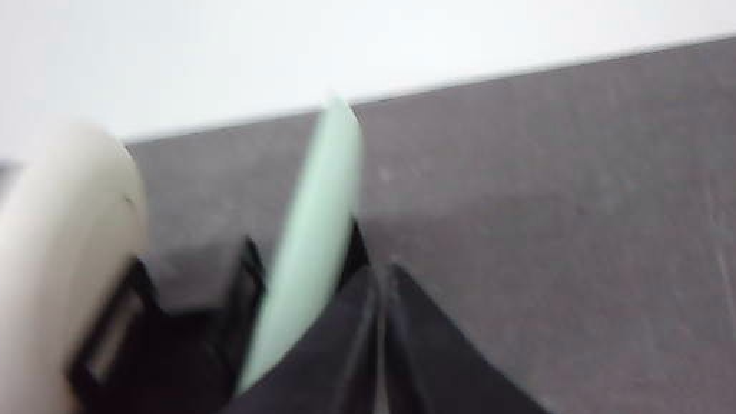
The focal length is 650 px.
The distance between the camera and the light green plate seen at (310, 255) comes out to 12.2 in.
